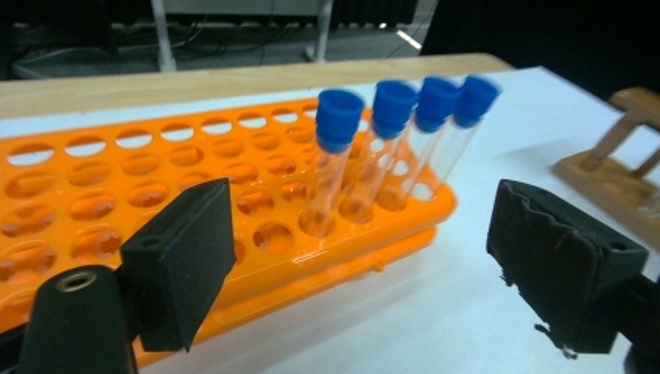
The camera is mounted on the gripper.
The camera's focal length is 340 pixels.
Pixel (125, 209) is how far from pixel (483, 100) (centimeters)? Digits only.
16
Report the point-to-point distance between pixel (444, 35) and pixel (237, 35). (Unit: centimeters) Digits only.
117
I want to know how far pixel (237, 35) is from the camera. (Unit: centimeters) Digits only.
193
Which one is more in the foreground, pixel (483, 100) or pixel (582, 125)?
pixel (483, 100)
So how far away from us is pixel (422, 225) in this picture (centimeters)? Digits only.
19
